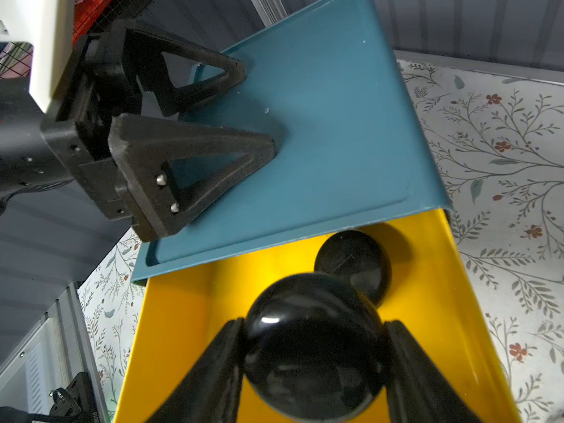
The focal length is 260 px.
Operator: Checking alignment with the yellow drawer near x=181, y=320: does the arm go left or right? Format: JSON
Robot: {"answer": "left"}
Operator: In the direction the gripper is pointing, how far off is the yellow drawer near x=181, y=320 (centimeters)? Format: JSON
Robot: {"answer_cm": 6.0}
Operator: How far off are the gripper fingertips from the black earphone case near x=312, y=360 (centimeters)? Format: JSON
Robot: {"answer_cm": 1.5}
